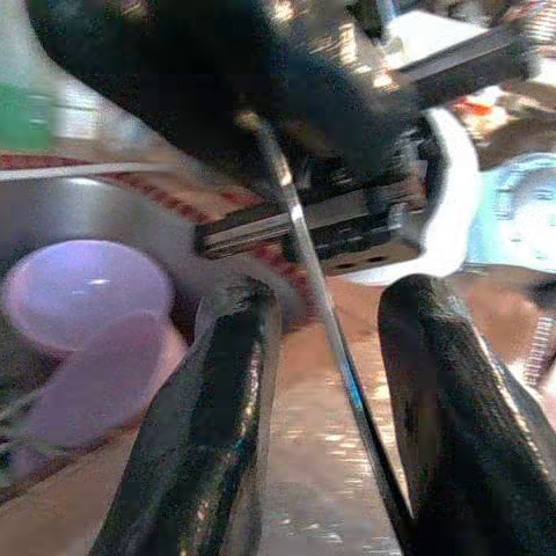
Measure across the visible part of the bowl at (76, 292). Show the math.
True size ≈ 14.6 cm
Edge pixels: (11, 320), (153, 261)
Apparent size = √((153 − 11)² + (320 − 261)²) = 154 px
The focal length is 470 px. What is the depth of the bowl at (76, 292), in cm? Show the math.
Depth = focal length × true size / apparent size = 470 × 14.6 / 154 = 44.6 cm
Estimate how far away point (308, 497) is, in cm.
20.5
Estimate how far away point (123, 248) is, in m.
0.50
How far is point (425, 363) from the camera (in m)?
0.07
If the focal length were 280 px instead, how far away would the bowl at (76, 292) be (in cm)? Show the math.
Depth = focal length × true size / apparent size = 280 × 14.6 / 154 = 26.5 cm
